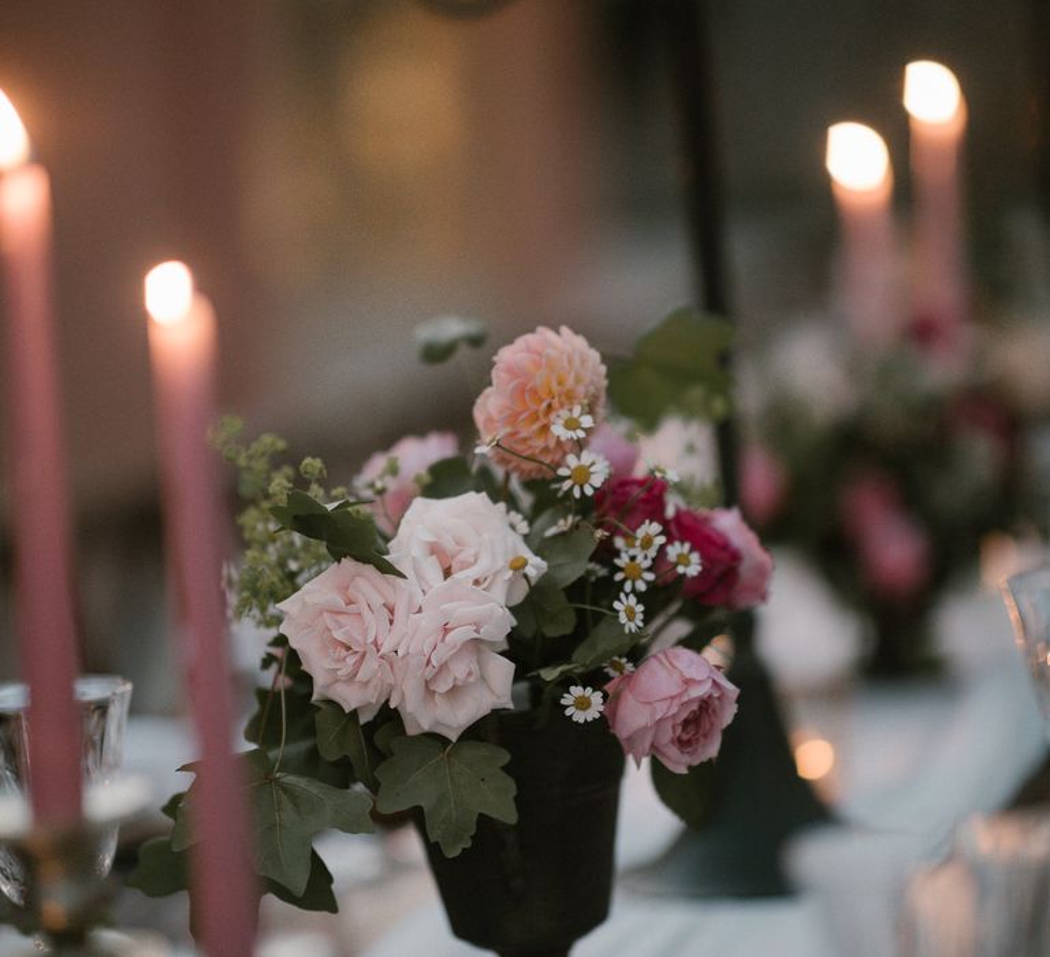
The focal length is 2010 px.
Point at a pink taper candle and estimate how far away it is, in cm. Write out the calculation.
Pixel: (201, 602)
Opposite edges: (174, 263), (229, 952)
Apparent size = sqrt((229 - 174)^2 + (952 - 263)^2) = 691 px
Physical size: about 24.4 cm
Depth = focal length * physical size / apparent size = 2010 * 24.4 / 691 = 71.0 cm
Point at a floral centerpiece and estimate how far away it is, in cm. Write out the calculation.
Pixel: (488, 633)
Opposite edges: (308, 907), (702, 316)
Apparent size = sqrt((702 - 308)^2 + (907 - 316)^2) = 710 px
Physical size: about 34.3 cm
Depth = focal length * physical size / apparent size = 2010 * 34.3 / 710 = 97.1 cm
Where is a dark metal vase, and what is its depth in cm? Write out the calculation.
Pixel: (544, 841)
Opposite edges: (501, 956), (577, 726)
Apparent size = sqrt((577 - 501)^2 + (956 - 726)^2) = 242 px
Physical size: about 11.9 cm
Depth = focal length * physical size / apparent size = 2010 * 11.9 / 242 = 98.8 cm
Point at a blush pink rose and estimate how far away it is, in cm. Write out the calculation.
Pixel: (350, 632)
Opposite edges: (349, 710), (350, 558)
Apparent size = sqrt((350 - 349)^2 + (710 - 558)^2) = 152 px
Physical size: about 7.0 cm
Depth = focal length * physical size / apparent size = 2010 * 7.0 / 152 = 92.6 cm
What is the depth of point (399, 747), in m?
0.940
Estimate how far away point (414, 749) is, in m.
0.940
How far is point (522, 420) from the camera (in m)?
0.977
